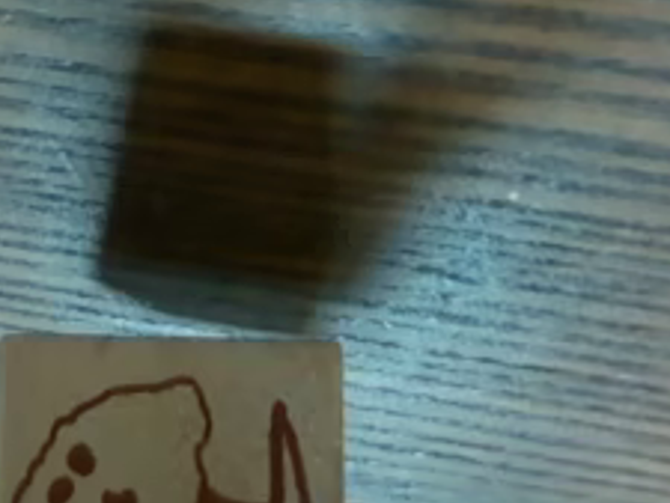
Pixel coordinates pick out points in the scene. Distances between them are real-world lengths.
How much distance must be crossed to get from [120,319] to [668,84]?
0.064m

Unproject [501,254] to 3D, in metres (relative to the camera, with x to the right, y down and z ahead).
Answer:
(0.017, 0.000, 0.106)

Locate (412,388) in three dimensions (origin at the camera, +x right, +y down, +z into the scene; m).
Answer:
(0.009, 0.016, 0.119)

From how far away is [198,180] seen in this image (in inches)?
3.99

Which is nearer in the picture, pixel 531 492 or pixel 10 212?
pixel 10 212

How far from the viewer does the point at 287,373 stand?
0.285ft

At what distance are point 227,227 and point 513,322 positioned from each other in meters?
0.033

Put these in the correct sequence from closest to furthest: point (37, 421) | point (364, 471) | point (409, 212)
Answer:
point (37, 421), point (409, 212), point (364, 471)

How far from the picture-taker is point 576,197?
10.1 cm

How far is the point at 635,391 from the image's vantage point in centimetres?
11.7

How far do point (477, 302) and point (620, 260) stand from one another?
0.049ft

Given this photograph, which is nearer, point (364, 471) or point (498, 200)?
point (498, 200)

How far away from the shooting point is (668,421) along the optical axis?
4.72 inches

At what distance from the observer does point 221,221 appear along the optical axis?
0.344ft

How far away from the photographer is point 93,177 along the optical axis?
4.00 inches

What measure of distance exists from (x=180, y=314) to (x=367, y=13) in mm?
44

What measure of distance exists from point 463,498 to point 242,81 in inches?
2.61

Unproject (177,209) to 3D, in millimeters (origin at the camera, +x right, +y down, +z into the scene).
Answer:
(-17, -5, 104)

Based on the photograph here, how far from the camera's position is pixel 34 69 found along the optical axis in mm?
94

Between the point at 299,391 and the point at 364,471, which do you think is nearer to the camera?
the point at 299,391

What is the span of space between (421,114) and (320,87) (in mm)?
10

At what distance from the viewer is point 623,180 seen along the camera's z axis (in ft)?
0.325

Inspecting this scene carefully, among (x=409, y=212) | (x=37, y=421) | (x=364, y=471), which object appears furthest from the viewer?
(x=364, y=471)
